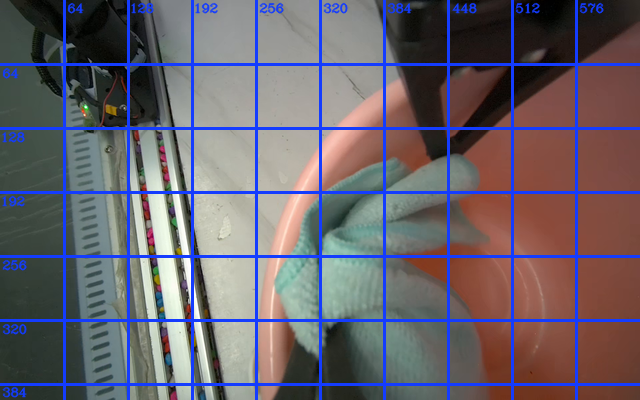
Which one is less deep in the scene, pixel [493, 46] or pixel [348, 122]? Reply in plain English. Pixel [493, 46] is closer.
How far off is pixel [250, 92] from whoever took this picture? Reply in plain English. Roughly 34 centimetres.
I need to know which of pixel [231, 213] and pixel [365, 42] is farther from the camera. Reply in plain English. Looks like pixel [365, 42].
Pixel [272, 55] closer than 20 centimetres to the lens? no
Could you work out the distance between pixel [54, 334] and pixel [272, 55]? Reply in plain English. About 44 centimetres apart.
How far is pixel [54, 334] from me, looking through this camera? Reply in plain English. 26 centimetres from the camera.
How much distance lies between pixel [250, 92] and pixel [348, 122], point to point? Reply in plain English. Estimated: 28 centimetres.
